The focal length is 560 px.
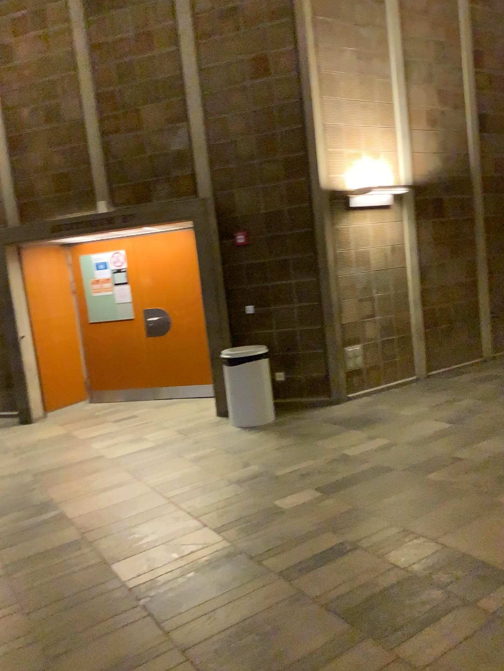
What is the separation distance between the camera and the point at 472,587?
2.39m

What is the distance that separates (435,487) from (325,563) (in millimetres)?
1049

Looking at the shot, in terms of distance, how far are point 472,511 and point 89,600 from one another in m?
2.05

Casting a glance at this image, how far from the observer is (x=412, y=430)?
4.57m

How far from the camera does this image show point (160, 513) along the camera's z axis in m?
3.52

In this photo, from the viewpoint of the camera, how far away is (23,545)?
3312 mm

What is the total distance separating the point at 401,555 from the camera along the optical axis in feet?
8.87

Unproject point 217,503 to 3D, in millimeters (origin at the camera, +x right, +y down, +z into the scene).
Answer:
(-212, 1126, 3580)

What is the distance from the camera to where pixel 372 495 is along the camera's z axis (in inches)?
134

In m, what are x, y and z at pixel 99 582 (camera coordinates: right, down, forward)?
(-0.76, 1.27, 2.80)

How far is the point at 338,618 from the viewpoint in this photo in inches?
90.5

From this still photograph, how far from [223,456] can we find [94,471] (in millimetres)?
1033

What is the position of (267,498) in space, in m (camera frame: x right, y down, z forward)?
(0.11, 1.09, 3.57)

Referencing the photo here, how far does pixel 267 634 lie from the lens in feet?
7.39

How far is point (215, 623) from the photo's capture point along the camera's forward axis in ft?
7.75
